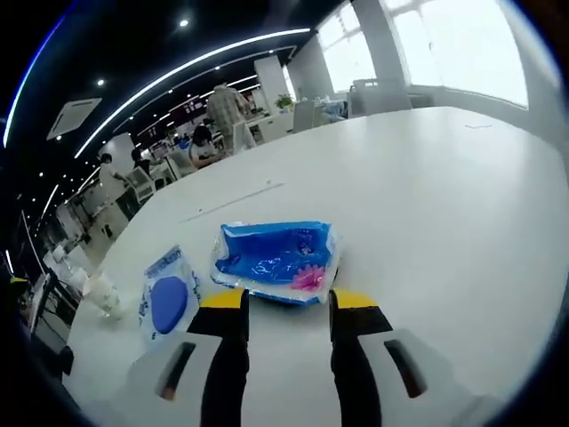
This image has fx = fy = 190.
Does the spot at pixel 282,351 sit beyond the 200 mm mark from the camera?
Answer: No.
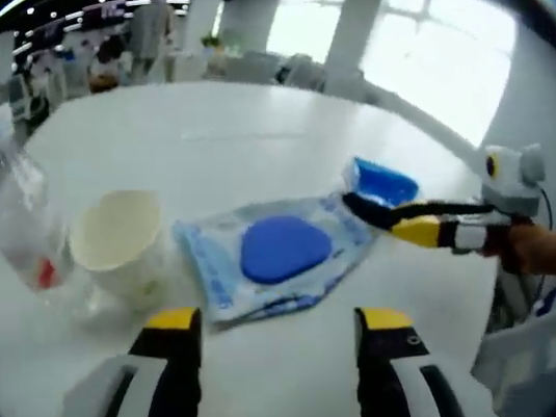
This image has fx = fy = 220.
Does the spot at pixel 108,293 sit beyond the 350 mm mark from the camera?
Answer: No.
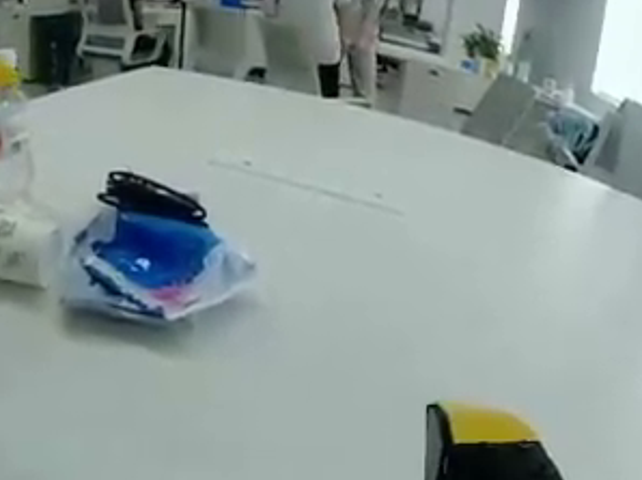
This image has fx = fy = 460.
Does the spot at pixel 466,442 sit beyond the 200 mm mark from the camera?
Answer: No.
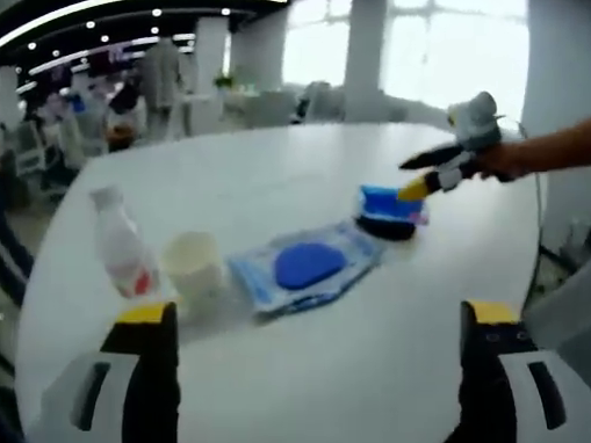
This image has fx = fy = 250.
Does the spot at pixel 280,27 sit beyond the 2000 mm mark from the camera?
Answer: Yes.
